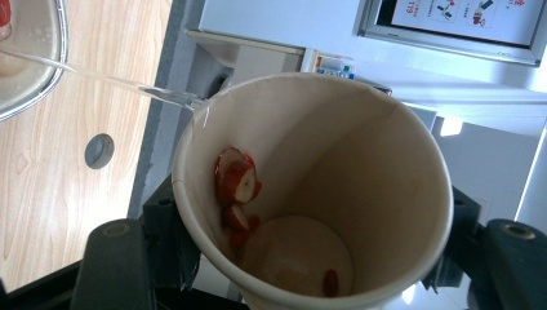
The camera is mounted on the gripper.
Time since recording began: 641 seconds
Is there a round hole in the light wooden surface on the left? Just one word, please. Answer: Yes
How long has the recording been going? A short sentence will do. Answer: The recording has been going for 641 seconds.
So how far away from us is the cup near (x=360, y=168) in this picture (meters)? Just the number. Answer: 0.117
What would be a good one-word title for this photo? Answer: Cup
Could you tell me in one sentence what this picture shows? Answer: A gripper with black fingers holds a pale paper cup containing a few red pieces, above a light wooden surface with part of another pale container at the upper left.
